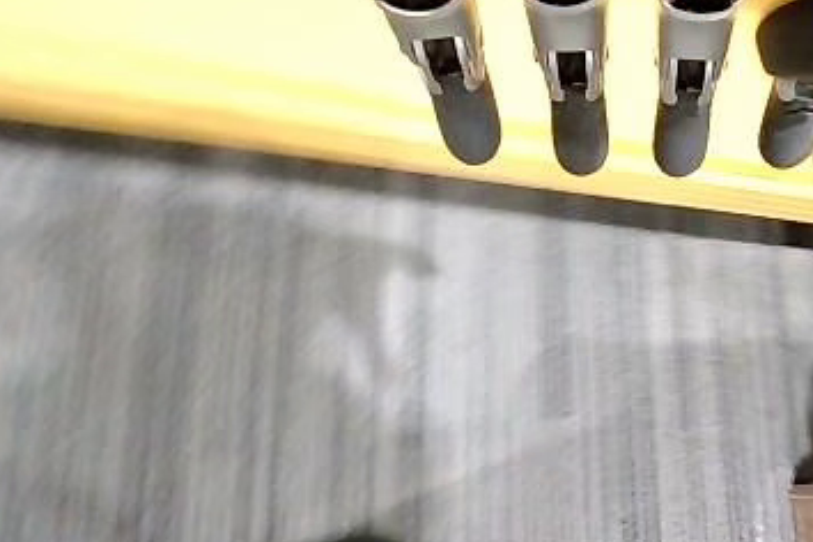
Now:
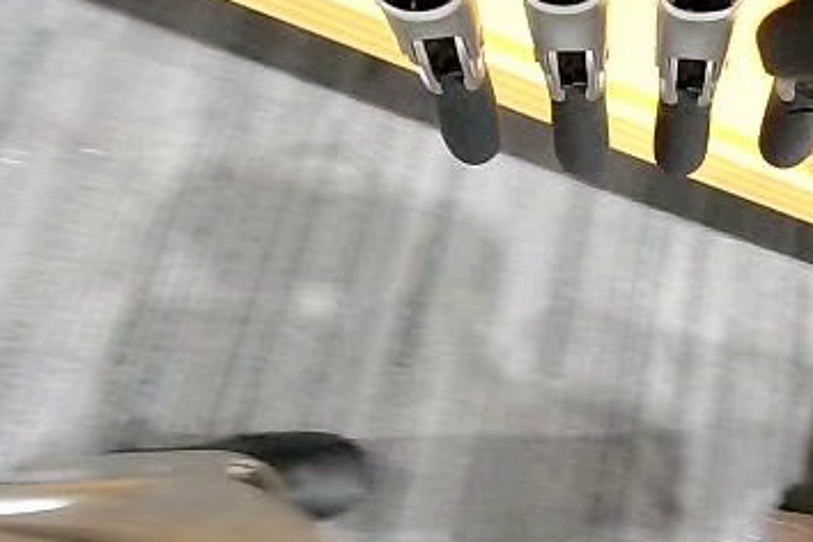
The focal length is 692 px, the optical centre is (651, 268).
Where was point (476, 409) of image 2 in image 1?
[500, 466]
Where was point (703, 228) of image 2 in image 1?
[673, 237]
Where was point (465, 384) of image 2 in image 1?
[483, 445]
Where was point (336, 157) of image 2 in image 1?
[303, 251]
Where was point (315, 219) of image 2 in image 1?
[298, 319]
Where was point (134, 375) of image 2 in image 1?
[154, 522]
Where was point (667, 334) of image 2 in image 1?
[661, 347]
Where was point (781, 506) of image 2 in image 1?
[796, 480]
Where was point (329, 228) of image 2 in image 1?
[314, 325]
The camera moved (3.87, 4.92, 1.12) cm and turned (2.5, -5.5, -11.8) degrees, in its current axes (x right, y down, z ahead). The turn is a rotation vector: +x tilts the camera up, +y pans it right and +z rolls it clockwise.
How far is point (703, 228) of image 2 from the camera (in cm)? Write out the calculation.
In image 1: (673, 237)
Lens distortion: small
Without the rotation = (673, 237) rotated by (-2.5, 5.5, 11.8) degrees = (742, 279)
Parallax in y = 279 - 228 = 51 px
Pixels from centre = 279 - 268 = 11 px
Depth = (focal length × move down - pixels from centre × move ahead) / parallax = (692 × 4.92 - 11 × 1.12) / 51 = (3404.64 - 12.32) / 51 = 3392.32 / 51 = 66.5 cm
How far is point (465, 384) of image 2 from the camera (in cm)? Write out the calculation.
In image 1: (483, 445)
Lens distortion: small
Without the rotation = (483, 445) rotated by (-2.5, 5.5, 11.8) degrees = (515, 442)
Parallax in y = 442 - 384 = 58 px
Pixels from centre = 442 - 268 = 174 px
Depth = (focal length × move down - pixels from centre × move ahead) / parallax = (692 × 4.92 - 174 × 1.12) / 58 = (3404.64 - 194.88) / 58 = 3209.76 / 58 = 55.3 cm
